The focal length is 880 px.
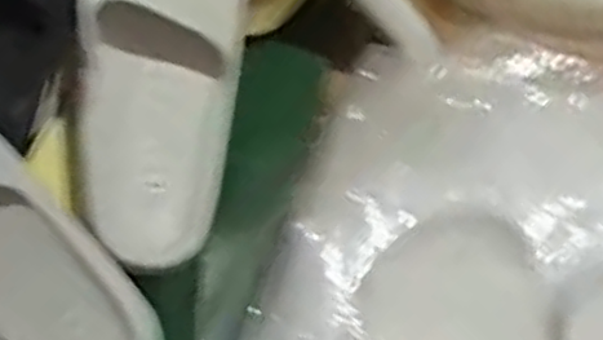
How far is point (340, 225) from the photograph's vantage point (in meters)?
0.561

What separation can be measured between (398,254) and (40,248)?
0.224 meters

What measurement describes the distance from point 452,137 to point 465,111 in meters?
0.023

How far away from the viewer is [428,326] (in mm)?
526

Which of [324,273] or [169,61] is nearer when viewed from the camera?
[324,273]

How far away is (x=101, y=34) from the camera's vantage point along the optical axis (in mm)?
559

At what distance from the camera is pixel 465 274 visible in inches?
21.66

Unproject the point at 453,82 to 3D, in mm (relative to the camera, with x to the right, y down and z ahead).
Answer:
(108, -62, 636)

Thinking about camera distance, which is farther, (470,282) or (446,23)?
(446,23)

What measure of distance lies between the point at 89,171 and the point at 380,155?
0.634 feet

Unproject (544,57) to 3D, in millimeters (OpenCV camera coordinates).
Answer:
(190, -88, 704)

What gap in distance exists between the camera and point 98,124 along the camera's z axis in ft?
1.863

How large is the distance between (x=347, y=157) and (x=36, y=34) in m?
0.241

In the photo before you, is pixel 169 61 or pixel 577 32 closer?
pixel 169 61

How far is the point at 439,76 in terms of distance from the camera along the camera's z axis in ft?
2.093

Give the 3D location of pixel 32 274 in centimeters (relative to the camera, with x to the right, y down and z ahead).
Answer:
(-16.6, 6.5, 53.6)

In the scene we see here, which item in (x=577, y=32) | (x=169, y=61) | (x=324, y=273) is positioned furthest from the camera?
(x=577, y=32)

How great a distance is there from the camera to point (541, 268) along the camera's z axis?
548 millimetres

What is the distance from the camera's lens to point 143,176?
58.2 centimetres

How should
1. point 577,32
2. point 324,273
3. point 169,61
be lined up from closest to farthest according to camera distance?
point 324,273 → point 169,61 → point 577,32

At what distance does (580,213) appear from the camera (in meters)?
0.575

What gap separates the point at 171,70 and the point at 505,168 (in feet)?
0.771

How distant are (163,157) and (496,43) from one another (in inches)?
11.78
